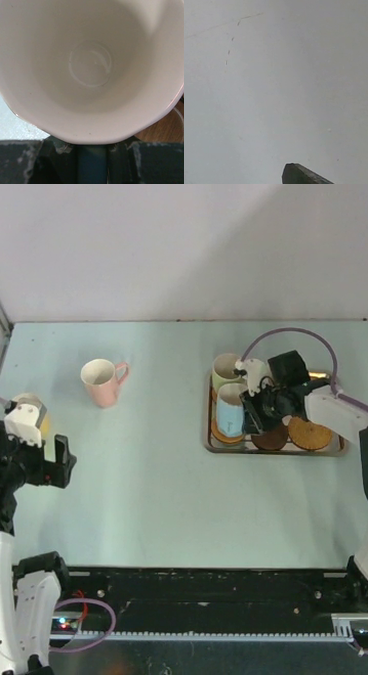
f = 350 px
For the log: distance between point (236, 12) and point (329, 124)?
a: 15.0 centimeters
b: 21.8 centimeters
a: 15.0 centimeters
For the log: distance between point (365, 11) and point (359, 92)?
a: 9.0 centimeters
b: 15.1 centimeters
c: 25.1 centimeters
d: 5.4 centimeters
a: 9.0 centimeters
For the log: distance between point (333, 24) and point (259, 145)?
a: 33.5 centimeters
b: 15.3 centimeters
b: 15.3 centimeters
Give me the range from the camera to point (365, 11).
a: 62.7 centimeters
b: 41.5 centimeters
b: 41.5 centimeters
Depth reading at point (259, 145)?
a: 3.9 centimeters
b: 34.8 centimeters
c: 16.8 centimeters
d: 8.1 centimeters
b: 34.8 centimeters
